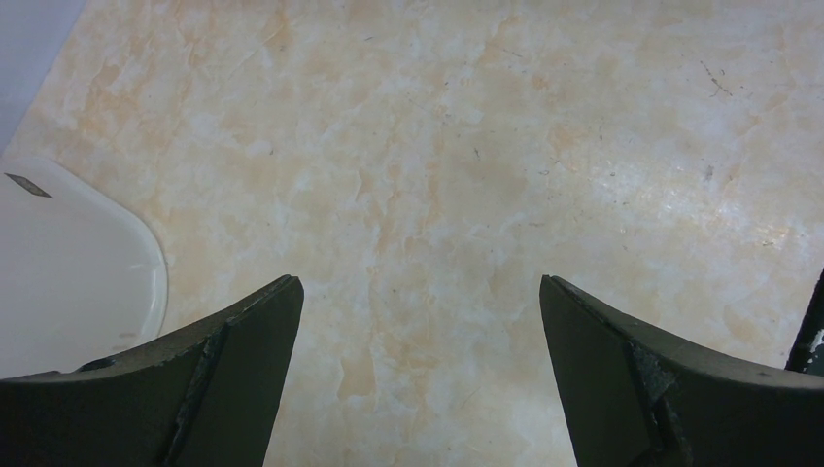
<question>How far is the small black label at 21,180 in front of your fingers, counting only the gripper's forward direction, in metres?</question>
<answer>Estimated 0.183 metres.</answer>
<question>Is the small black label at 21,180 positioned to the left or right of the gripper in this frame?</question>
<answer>Left, judging by the image.</answer>
